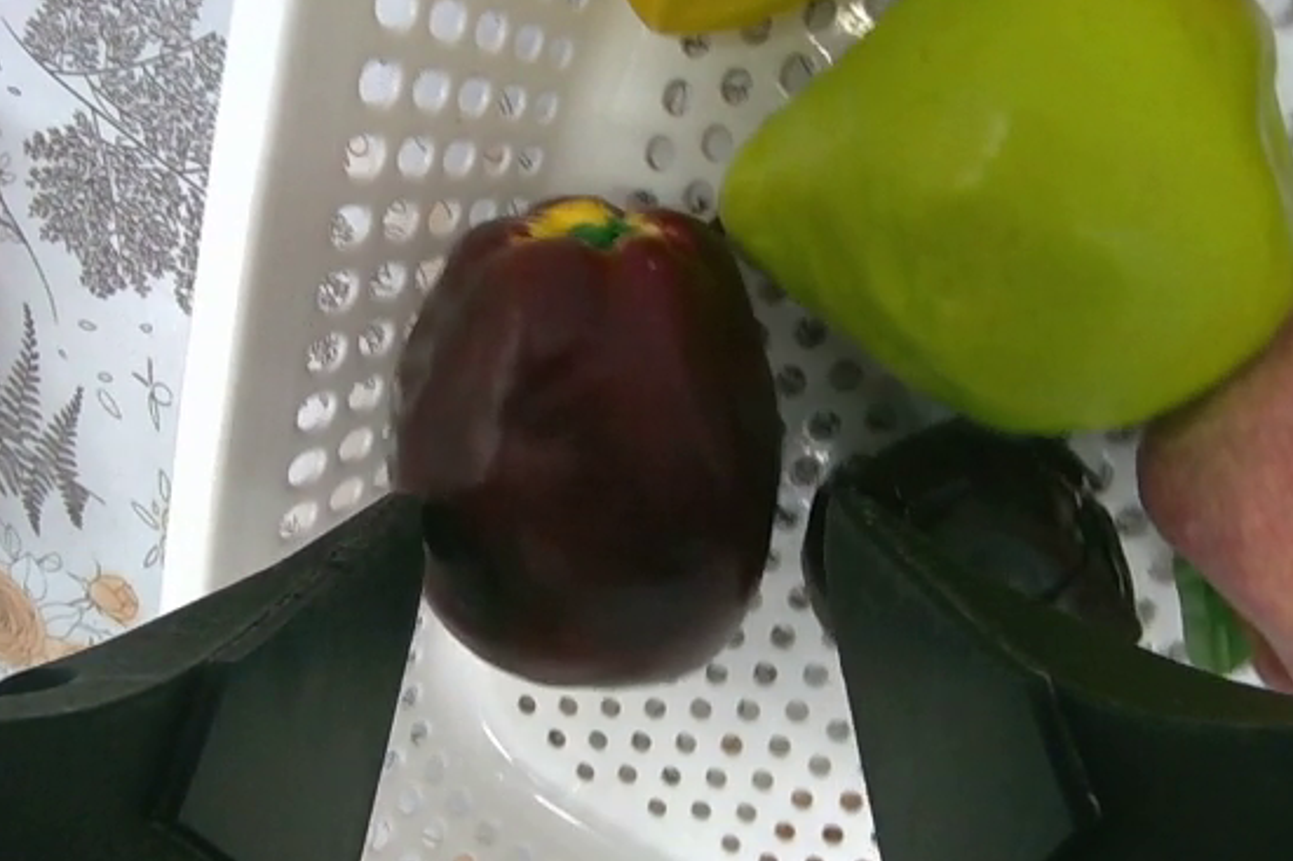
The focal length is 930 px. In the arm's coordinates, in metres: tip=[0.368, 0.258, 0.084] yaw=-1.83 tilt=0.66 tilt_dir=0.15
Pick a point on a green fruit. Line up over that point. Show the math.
Green fruit: pixel (1036, 193)
Where the gripper would land: (623, 511)
Gap right in the image: about 0.056 m
Gap up in the image: about 0.051 m
Image right, in the arm's axes = (cos(yaw), sin(yaw)) = (cos(-1.83), sin(-1.83)) = (-0.256, -0.967)
Image up, in the arm's axes = (-sin(yaw), cos(yaw)) = (0.967, -0.256)
Move = gap right * image right + gap up * image up = 0.056 * (-0.256, -0.967) + 0.051 * (0.967, -0.256) = (0.035, -0.067) m
Goal = tip + move = (0.368, 0.258) + (0.035, -0.067) = (0.403, 0.191) m
Length of the move = sqrt(0.035^2 + (-0.067)^2) = 0.076 m
Already lined up (within 0.02 m)? 0.076 >= 0.02, so no
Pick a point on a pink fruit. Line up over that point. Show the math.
Pink fruit: pixel (1258, 477)
Where the gripper would land: (623, 511)
Gap right in the image: about 0.090 m
Gap up in the image: about 0.013 m
Image right, in the arm's axes = (cos(yaw), sin(yaw)) = (cos(-1.83), sin(-1.83)) = (-0.256, -0.967)
Image up, in the arm's axes = (-sin(yaw), cos(yaw)) = (0.967, -0.256)
Move = gap right * image right + gap up * image up = 0.090 * (-0.256, -0.967) + 0.013 * (0.967, -0.256) = (-0.010, -0.090) m
Goal = tip + move = (0.368, 0.258) + (-0.010, -0.090) = (0.358, 0.168) m
Length of the move = sqrt((-0.010)^2 + (-0.090)^2) = 0.091 m
Already lined up (within 0.02 m)? 0.091 >= 0.02, so no
